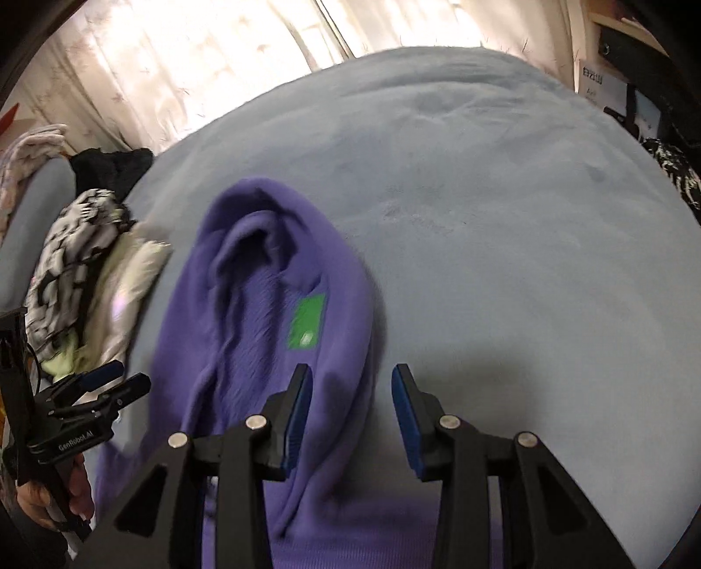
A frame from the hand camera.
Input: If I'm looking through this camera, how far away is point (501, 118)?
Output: 26.2 cm
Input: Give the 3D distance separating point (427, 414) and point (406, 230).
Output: 17.3 cm
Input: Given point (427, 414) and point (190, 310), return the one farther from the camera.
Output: Point (190, 310)
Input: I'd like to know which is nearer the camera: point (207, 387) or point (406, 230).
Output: Point (207, 387)
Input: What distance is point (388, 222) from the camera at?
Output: 23.2 cm
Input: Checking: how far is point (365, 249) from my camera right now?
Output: 22.5 cm
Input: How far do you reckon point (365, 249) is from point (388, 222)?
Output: 3.5 cm
